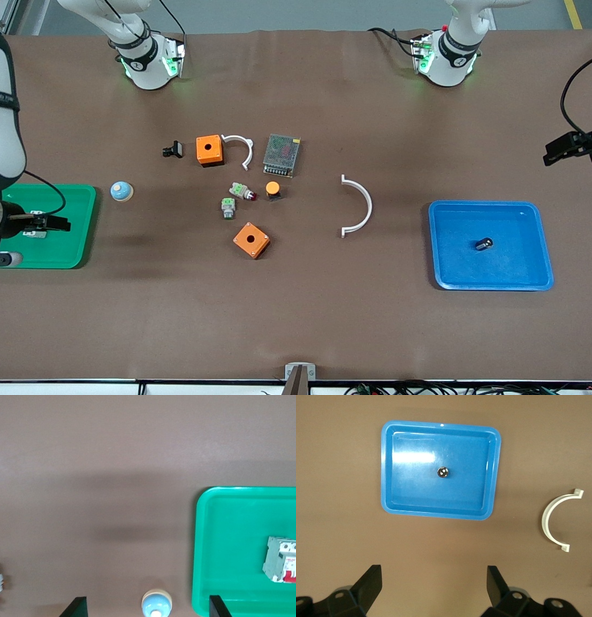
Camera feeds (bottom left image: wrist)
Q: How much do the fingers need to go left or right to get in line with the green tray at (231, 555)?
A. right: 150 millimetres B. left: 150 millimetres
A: A. right: 150 millimetres
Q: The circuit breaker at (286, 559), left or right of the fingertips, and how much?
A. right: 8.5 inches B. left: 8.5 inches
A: A. right: 8.5 inches
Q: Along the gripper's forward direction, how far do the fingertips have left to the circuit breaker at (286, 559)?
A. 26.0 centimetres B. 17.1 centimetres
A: B. 17.1 centimetres
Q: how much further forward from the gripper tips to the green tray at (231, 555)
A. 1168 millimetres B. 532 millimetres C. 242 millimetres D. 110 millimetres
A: C. 242 millimetres
